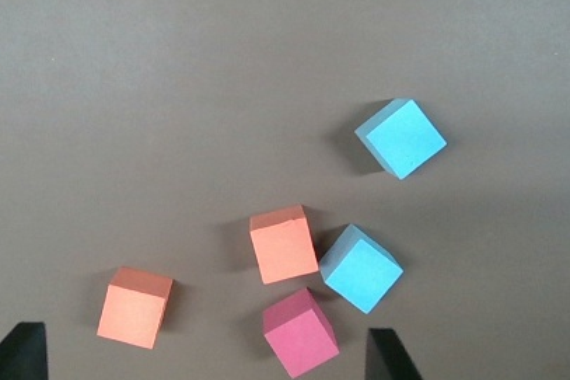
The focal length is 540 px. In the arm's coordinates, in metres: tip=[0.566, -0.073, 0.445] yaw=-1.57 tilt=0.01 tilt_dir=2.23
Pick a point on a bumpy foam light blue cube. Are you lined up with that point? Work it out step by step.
Bumpy foam light blue cube: at (399, 136)
Spot straight below the gripper: (236, 167)
Offset right in the picture ≈ 0.166 m
Offset up in the picture ≈ 0.037 m
Picture right, in the arm's axes = (cos(yaw), sin(yaw)) = (cos(-1.57), sin(-1.57)) = (0.001, -1.000)
Picture up, in the arm's axes = (-sin(yaw), cos(yaw)) = (1.000, 0.001)
Move = offset right × picture right + offset up × picture up = 0.166 × (0.001, -1.000) + 0.037 × (1.000, 0.001) = (0.037, -0.166) m
Goal = tip + move = (0.566, -0.073) + (0.037, -0.166) = (0.603, -0.239) m
Distance to move = √(0.037² + (-0.166)²) = 0.170 m
Lined up (within 0.02 m)? 0.170 ≥ 0.02, so no
